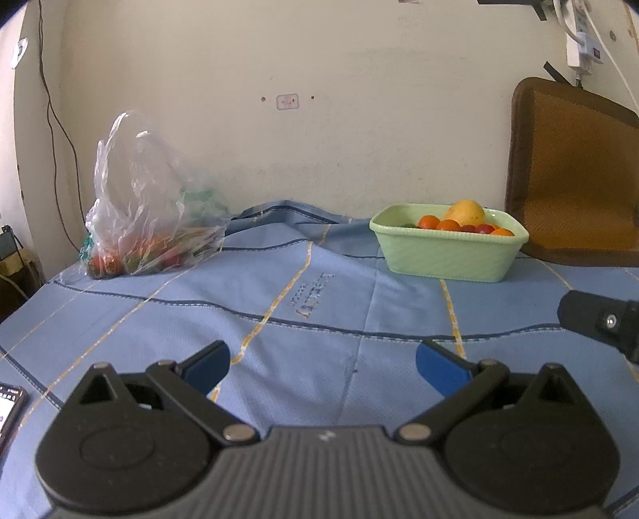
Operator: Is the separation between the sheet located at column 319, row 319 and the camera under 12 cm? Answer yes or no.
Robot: no
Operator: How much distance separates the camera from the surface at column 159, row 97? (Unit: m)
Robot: Its depth is about 0.407 m.
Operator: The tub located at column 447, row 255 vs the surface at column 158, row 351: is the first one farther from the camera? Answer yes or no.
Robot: yes
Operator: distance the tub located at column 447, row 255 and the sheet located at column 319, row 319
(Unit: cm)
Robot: 14.1 cm
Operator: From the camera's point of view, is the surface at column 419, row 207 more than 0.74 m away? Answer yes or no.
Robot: no
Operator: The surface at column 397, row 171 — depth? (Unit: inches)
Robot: About 17.2 in from the camera.
